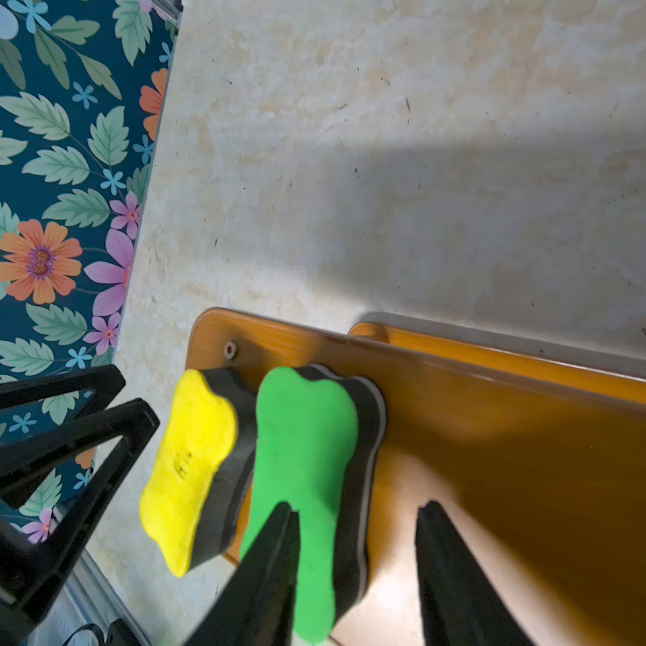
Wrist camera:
Must the jaws be moved left so they line up with the green eraser at [304, 448]? (Y/N)
Answer: Y
By how much should the gripper move forward to bring its tips level with the green eraser at [304, 448], in centimetres? Spell it out.
Answer: two centimetres
